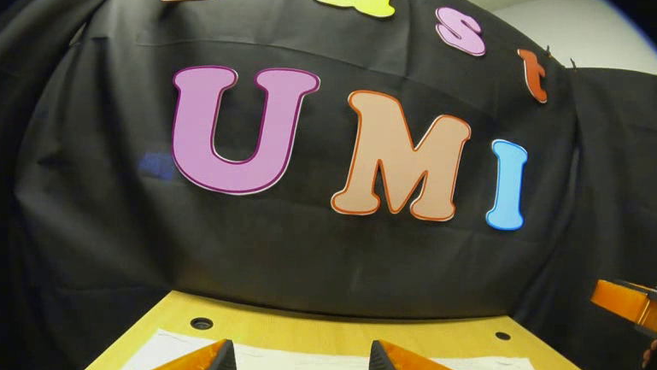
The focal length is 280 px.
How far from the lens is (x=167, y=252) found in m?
0.582

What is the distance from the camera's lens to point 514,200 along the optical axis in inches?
25.69

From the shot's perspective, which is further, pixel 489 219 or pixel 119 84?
pixel 489 219

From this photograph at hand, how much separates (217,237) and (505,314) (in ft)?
3.132

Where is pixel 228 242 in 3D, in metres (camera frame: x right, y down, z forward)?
(-0.234, 0.147, 0.594)

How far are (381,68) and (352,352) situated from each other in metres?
0.740

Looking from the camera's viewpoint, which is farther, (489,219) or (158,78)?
(489,219)

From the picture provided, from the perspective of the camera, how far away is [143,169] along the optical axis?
1.755 ft

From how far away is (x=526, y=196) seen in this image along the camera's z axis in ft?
2.159

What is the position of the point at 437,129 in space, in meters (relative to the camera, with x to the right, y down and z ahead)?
(0.260, -0.158, 0.609)

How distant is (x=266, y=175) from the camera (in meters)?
0.574

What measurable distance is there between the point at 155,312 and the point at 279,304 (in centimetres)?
33.1

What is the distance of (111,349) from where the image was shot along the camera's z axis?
1.029ft

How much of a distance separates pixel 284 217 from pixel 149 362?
456 mm

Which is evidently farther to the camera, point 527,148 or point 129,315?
point 527,148

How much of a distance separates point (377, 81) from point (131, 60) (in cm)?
61.1

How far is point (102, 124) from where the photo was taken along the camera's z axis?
48.2cm

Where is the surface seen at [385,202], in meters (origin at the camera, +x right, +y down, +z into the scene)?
(0.130, 0.044, 0.611)

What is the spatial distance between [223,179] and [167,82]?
12.21 inches

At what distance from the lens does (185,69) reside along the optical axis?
1.743 ft

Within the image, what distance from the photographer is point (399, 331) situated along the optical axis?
0.603m
